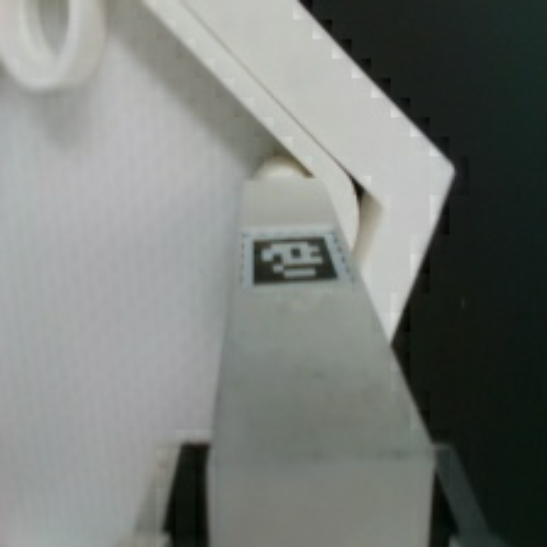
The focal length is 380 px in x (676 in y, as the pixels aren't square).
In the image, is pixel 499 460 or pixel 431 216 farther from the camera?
pixel 499 460

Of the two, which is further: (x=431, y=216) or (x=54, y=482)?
(x=54, y=482)

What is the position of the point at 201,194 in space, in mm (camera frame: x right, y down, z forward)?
(-35, -19, 176)

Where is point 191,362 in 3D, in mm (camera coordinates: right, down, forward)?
(-42, 26, 188)

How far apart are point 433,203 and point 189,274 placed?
4.26 inches

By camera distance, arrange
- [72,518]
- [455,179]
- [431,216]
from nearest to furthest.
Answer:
[431,216]
[455,179]
[72,518]

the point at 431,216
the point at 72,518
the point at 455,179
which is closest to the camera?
the point at 431,216

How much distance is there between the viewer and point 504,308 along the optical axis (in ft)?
0.619

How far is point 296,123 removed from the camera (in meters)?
0.146

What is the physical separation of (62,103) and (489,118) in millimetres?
189

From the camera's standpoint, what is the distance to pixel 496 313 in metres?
0.189

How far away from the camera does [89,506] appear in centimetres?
19.9

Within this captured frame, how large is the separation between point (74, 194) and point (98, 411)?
61 mm

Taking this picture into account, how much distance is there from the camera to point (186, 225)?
0.584ft

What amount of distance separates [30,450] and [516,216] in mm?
245

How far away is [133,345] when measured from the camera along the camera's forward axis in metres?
0.186

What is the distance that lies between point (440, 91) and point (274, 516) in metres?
0.148

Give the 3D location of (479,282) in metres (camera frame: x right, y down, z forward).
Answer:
(0.097, 0.003, 0.186)

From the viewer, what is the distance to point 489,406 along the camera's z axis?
0.645 feet

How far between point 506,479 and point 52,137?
241mm

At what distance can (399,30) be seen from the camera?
167 millimetres

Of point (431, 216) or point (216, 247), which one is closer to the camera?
point (431, 216)

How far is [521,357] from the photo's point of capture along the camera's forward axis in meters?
0.193
